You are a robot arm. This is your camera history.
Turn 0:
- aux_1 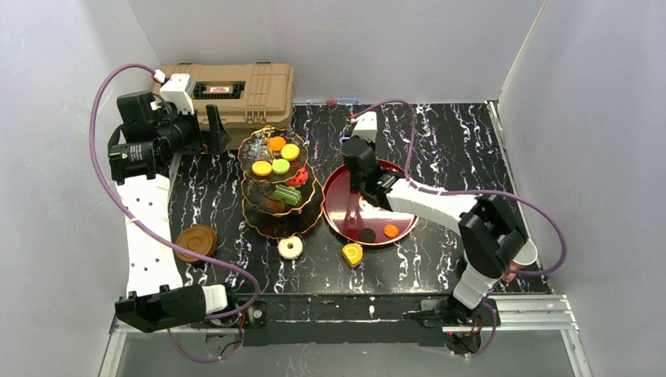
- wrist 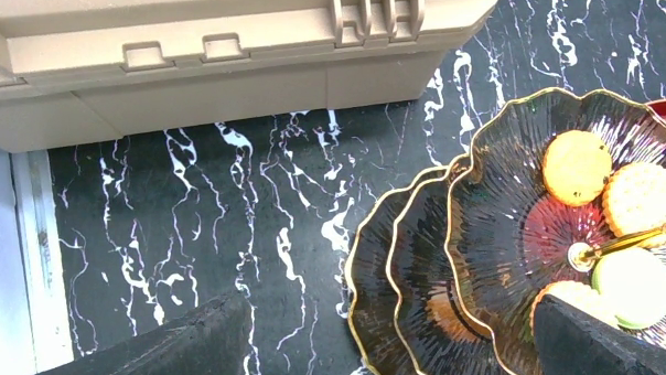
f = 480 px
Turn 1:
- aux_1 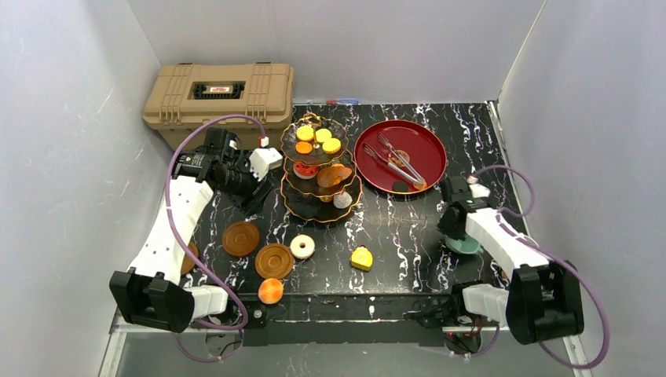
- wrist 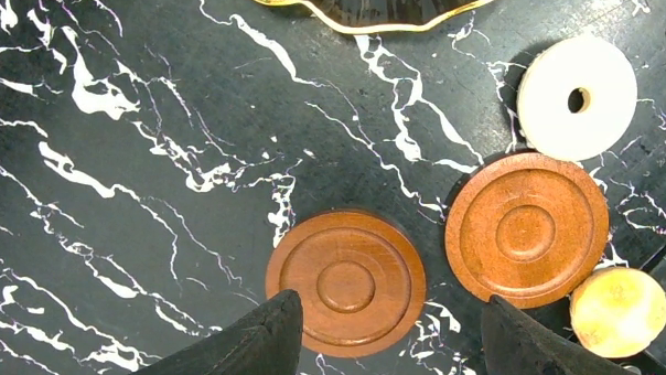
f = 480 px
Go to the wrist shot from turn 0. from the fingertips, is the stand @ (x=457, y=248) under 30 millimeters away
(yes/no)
No.
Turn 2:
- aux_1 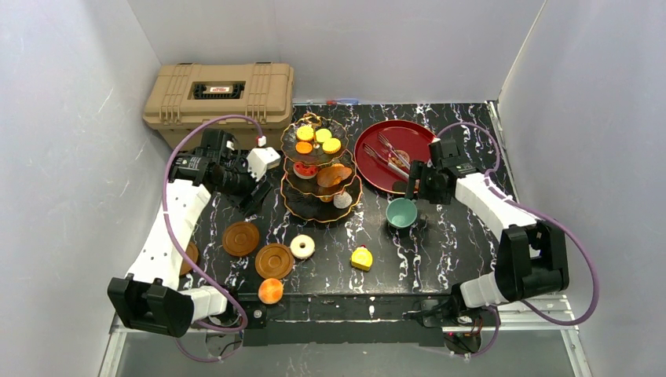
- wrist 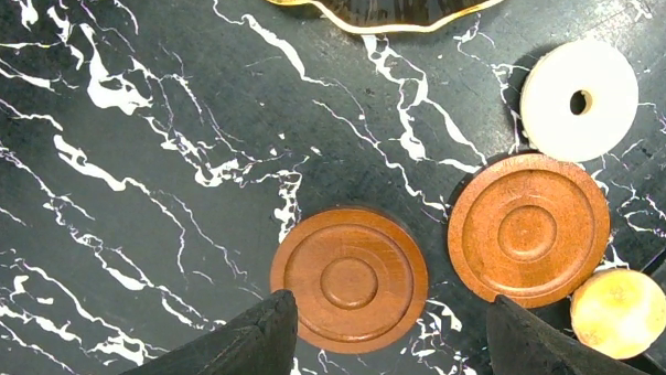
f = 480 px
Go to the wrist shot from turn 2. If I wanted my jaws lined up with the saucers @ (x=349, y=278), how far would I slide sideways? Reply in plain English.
It comes to 31 millimeters to the left.
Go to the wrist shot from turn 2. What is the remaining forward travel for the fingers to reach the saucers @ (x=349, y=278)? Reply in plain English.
113 millimeters ahead.
